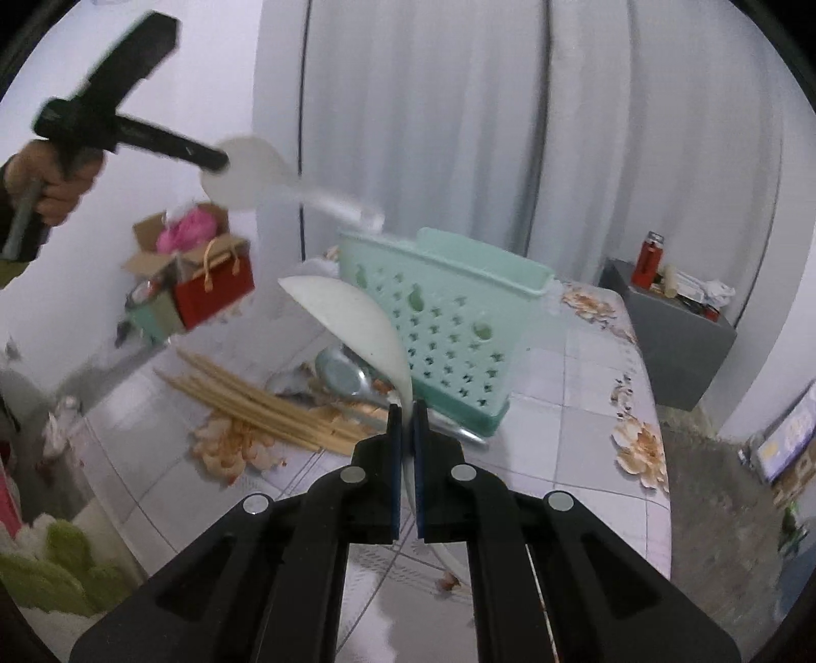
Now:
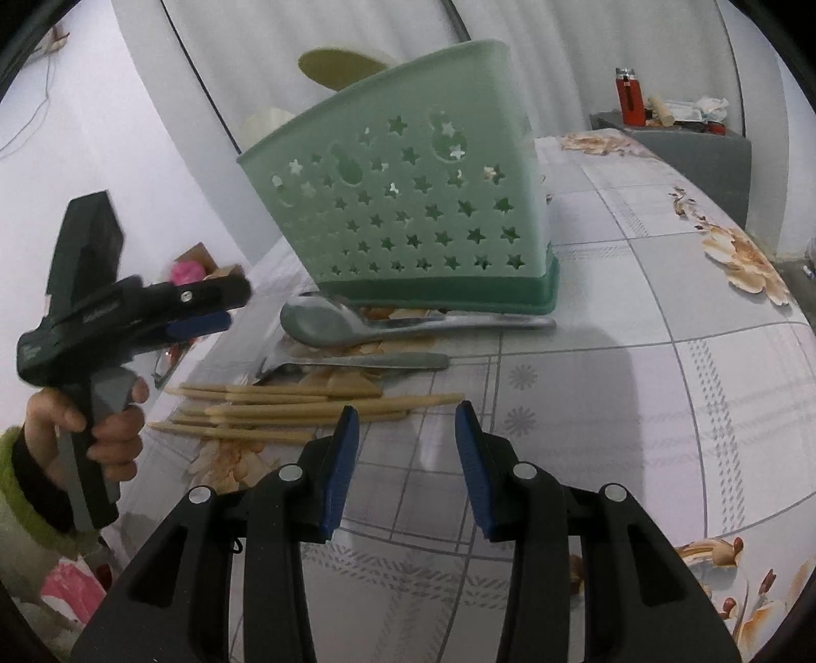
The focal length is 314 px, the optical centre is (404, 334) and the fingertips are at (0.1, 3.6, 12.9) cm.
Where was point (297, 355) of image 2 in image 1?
[312, 388]
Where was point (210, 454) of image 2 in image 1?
[220, 428]
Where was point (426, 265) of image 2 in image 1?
[428, 376]
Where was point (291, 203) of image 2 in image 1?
[361, 288]
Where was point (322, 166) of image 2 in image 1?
[399, 286]
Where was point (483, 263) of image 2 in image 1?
[463, 393]
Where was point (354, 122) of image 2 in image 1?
[437, 281]
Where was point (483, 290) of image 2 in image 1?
[455, 407]
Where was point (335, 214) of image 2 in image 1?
[389, 316]
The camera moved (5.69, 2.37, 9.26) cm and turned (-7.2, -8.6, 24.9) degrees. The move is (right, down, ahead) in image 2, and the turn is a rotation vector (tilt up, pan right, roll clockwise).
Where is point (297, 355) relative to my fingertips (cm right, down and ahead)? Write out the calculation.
In image 1: (312, 388)
Lens distortion: small
With the camera's turn undone = (312, 388) rotated by (7.2, 8.6, -24.9) degrees = (383, 370)
Parallax in x = 383 − 297 = 86 px
Pixels from centre = 383 − 404 = -21 px
Depth = (focal length × move right − pixels from centre × move ahead) ÷ parallax = (314 × 5.69 − (-21) × 9.26) ÷ 86 = (1786.66 − (-194.46)) ÷ 86 = 1981.12 ÷ 86 = 23.0 cm
Right of the camera ≈ -8.2 cm
Down from the camera ≈ 1.6 cm
From the fingertips = (right, down, depth) − fingertips = (-8.2, 1.6, 23.0) − (0.1, 3.6, 12.9) = (-8.3, -2.0, 10.1) cm
Would the fingertips close on that exact spot? no
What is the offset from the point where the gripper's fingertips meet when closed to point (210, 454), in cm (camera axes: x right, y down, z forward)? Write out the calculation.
In image 1: (220, 428)
Lens distortion: too large to triangulate
Depth by eye ≈ 18.9 cm
Right of the camera ≈ -14.5 cm
Down from the camera ≈ 9.0 cm
From the fingertips = (right, down, depth) − fingertips = (-14.5, 9.0, 18.9) − (0.1, 3.6, 12.9) = (-14.6, 5.4, 6.0) cm
Would the fingertips close on that exact spot? no
